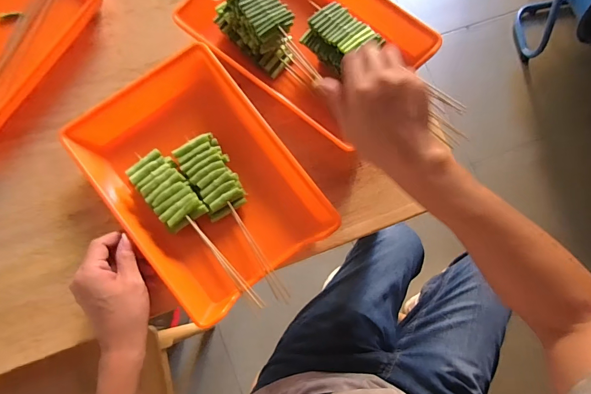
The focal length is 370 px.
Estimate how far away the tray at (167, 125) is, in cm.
45.1
